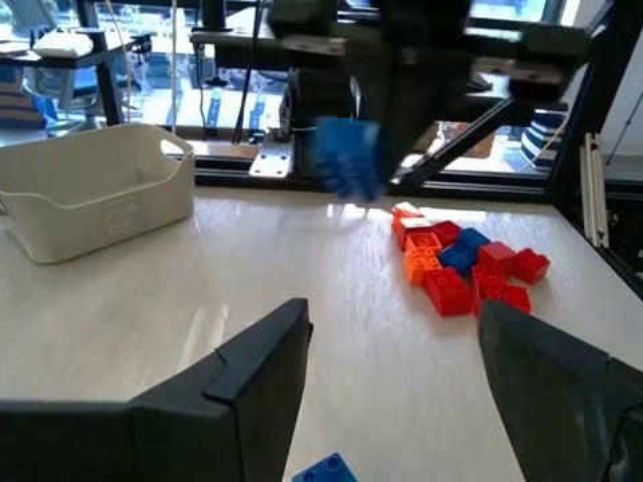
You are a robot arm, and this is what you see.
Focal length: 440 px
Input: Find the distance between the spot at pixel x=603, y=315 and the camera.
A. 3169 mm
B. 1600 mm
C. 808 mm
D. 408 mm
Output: D. 408 mm
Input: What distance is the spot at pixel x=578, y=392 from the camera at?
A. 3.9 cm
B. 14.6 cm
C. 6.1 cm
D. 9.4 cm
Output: C. 6.1 cm
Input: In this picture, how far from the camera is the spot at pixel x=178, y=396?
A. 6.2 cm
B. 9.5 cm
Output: A. 6.2 cm
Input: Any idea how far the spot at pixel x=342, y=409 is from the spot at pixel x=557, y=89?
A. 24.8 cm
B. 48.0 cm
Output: A. 24.8 cm
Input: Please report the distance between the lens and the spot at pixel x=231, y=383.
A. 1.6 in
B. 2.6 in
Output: B. 2.6 in
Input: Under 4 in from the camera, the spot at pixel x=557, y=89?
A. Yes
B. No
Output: B. No
